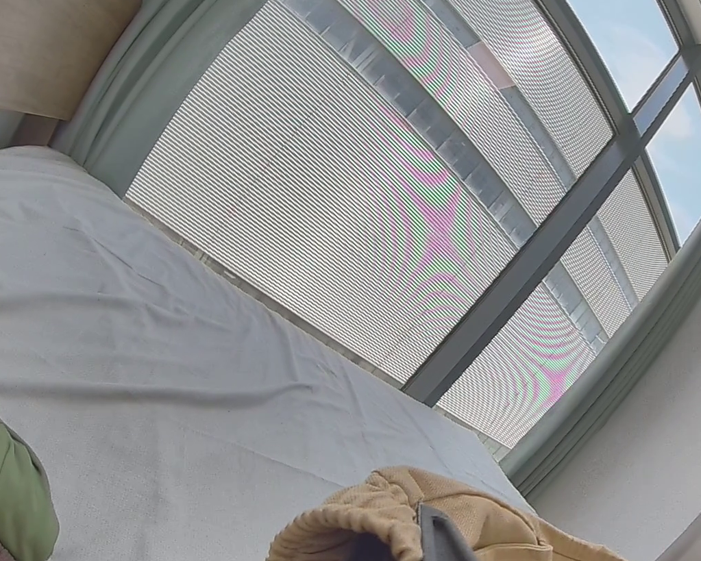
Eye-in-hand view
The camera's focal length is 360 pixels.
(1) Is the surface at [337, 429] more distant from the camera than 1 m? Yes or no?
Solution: no
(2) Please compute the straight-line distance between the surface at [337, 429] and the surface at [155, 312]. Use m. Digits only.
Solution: 0.433
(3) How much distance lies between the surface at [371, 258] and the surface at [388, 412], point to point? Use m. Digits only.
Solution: 0.572
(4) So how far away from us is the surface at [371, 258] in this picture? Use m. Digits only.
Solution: 1.333
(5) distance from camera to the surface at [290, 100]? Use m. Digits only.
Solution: 1.111
